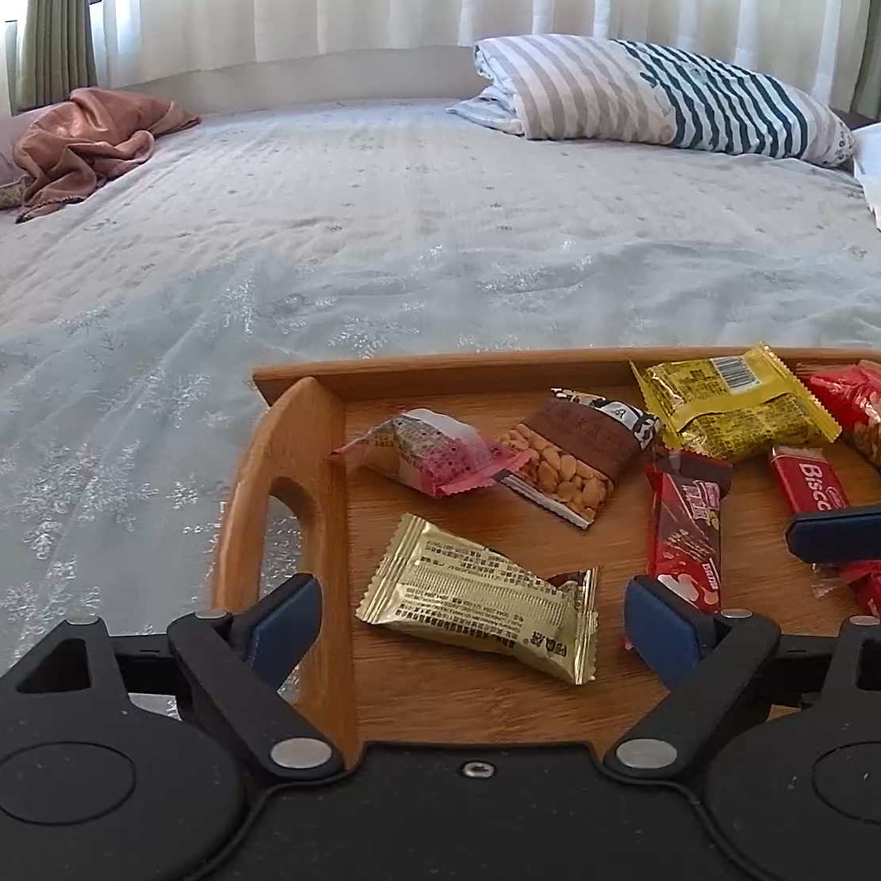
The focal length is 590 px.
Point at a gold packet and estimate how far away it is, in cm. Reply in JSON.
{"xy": [482, 599], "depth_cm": 17.5}
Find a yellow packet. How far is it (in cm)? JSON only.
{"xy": [734, 413], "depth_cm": 25.4}
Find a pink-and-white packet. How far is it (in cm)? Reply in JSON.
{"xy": [431, 453], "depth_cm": 20.7}
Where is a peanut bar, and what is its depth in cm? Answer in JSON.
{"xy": [576, 457], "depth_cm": 23.2}
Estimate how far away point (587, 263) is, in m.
0.407
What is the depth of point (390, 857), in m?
0.043
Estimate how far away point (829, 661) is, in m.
0.080
